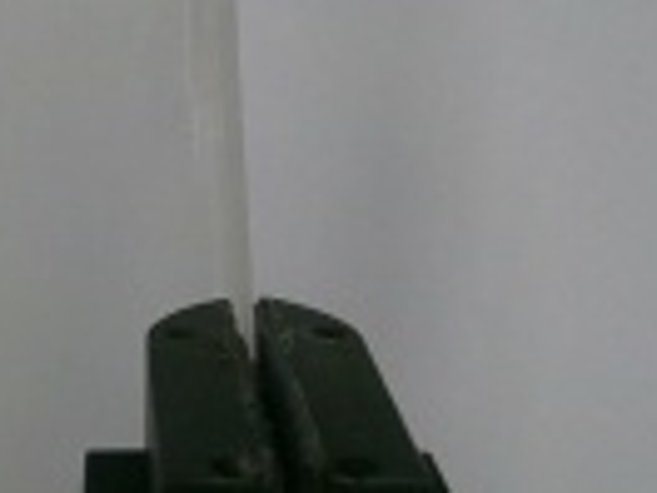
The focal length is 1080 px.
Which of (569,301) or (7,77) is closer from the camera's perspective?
(569,301)

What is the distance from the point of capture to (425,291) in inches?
7.09

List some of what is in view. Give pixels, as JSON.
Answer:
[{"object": "clear plastic case", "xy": [226, 141]}]

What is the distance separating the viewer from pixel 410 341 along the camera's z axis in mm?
175

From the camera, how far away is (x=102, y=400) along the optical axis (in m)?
0.176

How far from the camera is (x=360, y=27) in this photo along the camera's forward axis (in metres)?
0.213

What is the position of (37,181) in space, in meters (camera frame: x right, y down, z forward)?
(-0.055, -0.012, 0.200)

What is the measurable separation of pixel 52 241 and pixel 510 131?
8.3cm

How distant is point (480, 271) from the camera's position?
0.597ft

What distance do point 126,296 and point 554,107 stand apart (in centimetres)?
8.2

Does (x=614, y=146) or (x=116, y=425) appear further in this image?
(x=614, y=146)

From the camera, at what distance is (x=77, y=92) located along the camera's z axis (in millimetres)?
212

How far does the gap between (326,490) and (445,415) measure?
0.093m

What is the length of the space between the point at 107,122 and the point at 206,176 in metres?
0.025

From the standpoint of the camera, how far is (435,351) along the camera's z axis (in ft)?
0.571

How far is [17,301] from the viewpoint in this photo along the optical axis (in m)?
0.186

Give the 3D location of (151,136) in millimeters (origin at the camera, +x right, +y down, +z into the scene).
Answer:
(-34, -21, 205)
